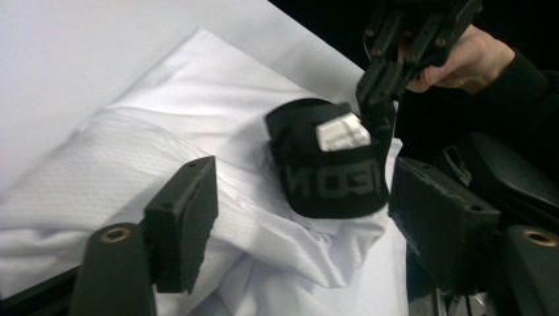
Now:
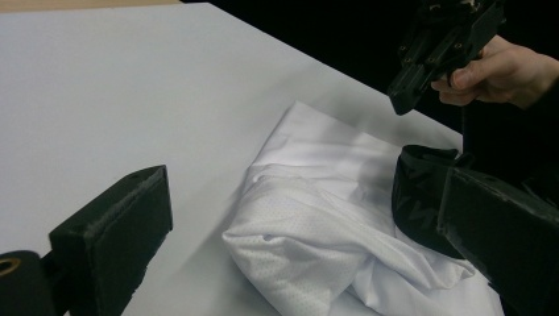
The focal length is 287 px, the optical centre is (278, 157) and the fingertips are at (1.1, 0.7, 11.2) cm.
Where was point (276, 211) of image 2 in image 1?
[75, 183]
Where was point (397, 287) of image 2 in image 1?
[281, 290]
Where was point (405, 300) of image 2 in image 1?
[291, 308]
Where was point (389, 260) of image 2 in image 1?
[274, 256]
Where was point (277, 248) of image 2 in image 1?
[61, 252]
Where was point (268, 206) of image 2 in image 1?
[62, 173]
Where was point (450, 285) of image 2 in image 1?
[351, 274]
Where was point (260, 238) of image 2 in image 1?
[23, 236]
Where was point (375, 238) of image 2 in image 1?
[258, 224]
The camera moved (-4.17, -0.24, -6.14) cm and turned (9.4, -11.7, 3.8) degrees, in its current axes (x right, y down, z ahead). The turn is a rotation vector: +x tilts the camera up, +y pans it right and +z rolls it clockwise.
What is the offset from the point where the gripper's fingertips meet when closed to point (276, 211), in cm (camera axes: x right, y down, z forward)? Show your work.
Same point in image 1: (75, 183)
Lens distortion: small
Without the rotation = (75, 183) rotated by (-9.4, 11.7, -3.8) degrees = (152, 237)
Parallax in x = 152 - 276 = -124 px
Pixels from centre = 152 - 278 = -126 px
Depth = (focal length × move right - pixels from centre × move ahead) / parallax = (287 × (-4.17) - (-126) × (-6.14)) / (-124) = (-1196.79 - 773.64) / (-124) = -1970.43 / (-124) = 15.9 cm
Right of the camera = (x - centre x) × depth / focal length = (276 - 278) × 15.9 / 287 = -0.1 cm
Down from the camera = (y - centre y) × depth / focal length = (211 - 157) × 15.9 / 287 = 3.0 cm
Offset = (right, down, depth) - fingertips = (-0.1, 3.0, 15.9) - (1.1, 0.7, 11.2) = (-1.2, 2.3, 4.7) cm
Between the fingers? no
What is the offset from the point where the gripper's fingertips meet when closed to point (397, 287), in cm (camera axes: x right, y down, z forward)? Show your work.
Same point in image 1: (281, 290)
Lens distortion: small
Without the rotation = (281, 290) rotated by (-9.4, 11.7, -3.8) degrees = (356, 355)
Parallax in y = 355 - 287 = 68 px
Pixels from centre = 355 - 157 = 198 px
Depth = (focal length × move down - pixels from centre × move ahead) / parallax = (287 × (-0.24) - 198 × (-6.14)) / 68 = (-68.88 - (-1215.72)) / 68 = 1146.84 / 68 = 16.9 cm
Right of the camera ≈ 7.1 cm
Down from the camera ≈ 7.8 cm
Offset = (right, down, depth) - fingertips = (7.1, 7.8, 16.9) - (1.1, 0.7, 11.2) = (6.0, 7.1, 5.7) cm
Between the fingers? no
